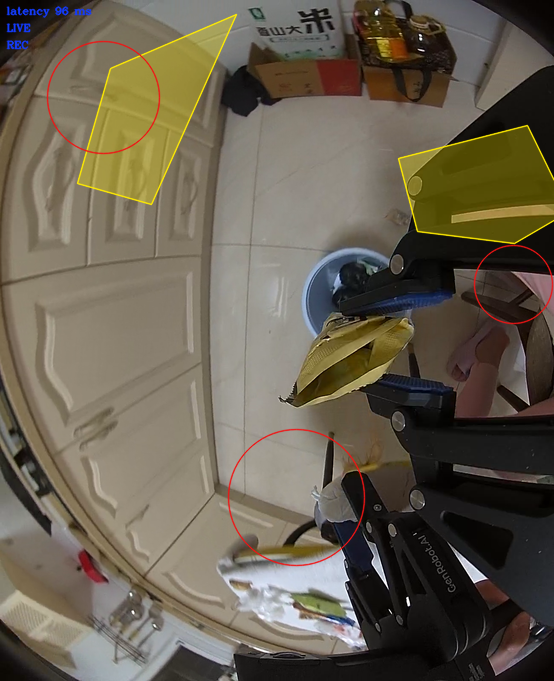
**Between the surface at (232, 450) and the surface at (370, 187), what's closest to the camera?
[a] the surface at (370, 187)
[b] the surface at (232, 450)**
[a] the surface at (370, 187)

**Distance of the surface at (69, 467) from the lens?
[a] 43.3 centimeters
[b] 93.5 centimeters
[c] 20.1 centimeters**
[a] 43.3 centimeters

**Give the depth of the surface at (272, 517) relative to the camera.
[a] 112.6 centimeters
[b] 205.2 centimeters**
[a] 112.6 centimeters

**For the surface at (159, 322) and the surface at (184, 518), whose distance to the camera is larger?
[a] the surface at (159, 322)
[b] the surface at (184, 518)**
[b] the surface at (184, 518)

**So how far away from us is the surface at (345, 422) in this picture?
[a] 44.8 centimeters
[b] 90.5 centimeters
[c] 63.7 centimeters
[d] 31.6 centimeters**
[b] 90.5 centimeters

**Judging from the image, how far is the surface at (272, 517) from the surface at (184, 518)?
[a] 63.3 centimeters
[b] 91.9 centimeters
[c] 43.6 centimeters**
[c] 43.6 centimeters

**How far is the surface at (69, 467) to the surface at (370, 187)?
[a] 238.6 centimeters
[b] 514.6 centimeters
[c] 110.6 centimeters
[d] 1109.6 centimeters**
[c] 110.6 centimeters

